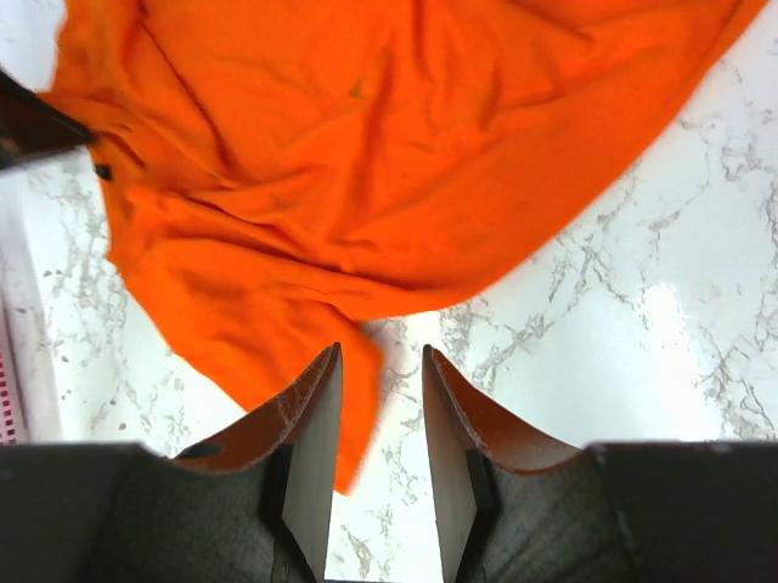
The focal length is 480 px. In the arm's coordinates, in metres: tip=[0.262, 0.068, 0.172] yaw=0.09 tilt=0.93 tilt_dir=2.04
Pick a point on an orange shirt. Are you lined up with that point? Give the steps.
Orange shirt: pixel (365, 158)
Spot straight below the gripper: (498, 318)
Error right in the image ≈ -0.084 m
Error up in the image ≈ 0.105 m
Image right, in the arm's axes = (cos(yaw), sin(yaw)) = (cos(0.09), sin(0.09)) = (0.996, 0.090)
Image up, in the arm's axes = (-sin(yaw), cos(yaw)) = (-0.090, 0.996)
Move = error right × image right + error up × image up = -0.084 × (0.996, 0.090) + 0.105 × (-0.090, 0.996) = (-0.093, 0.097) m
Goal = tip + move = (0.262, 0.068) + (-0.093, 0.097) = (0.169, 0.165) m
Length of the move = √((-0.093)² + 0.097²) = 0.134 m
Lined up (within 0.02 m)? 0.134 ≥ 0.02, so no
